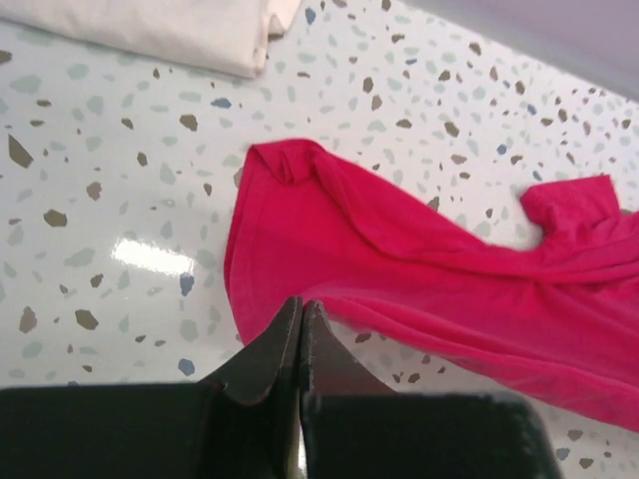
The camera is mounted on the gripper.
Question: What's the as-the-crow-flies distance from the cream shirt seen at (149, 30) to point (475, 91)? A rough figure will do.
Answer: About 0.37 metres, straight-line.

Question: Checking: how far is the cream shirt seen at (149, 30) from my camera right now? A rough figure will do.
Answer: That's 0.35 metres.

Question: Depth estimate for point (245, 99), please. A rough figure will do.
Answer: Roughly 0.40 metres.

Question: Depth reading at point (137, 60)? A rough figure will do.
Answer: Around 0.38 metres.

Question: Which has more distance from the camera: point (475, 91) or point (512, 332)?
Answer: Point (475, 91) sits farther back.

Question: How distant is point (528, 128) from point (443, 131)? A rough figure will do.
Answer: Around 0.13 metres.

